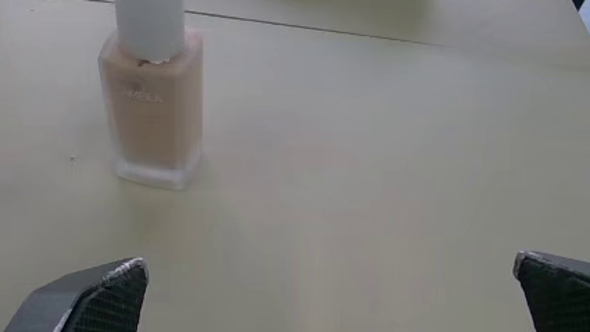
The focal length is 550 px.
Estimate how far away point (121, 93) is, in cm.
20.5
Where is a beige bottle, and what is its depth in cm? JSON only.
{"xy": [152, 59], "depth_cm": 19.9}
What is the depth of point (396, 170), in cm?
25.7
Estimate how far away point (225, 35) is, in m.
0.311
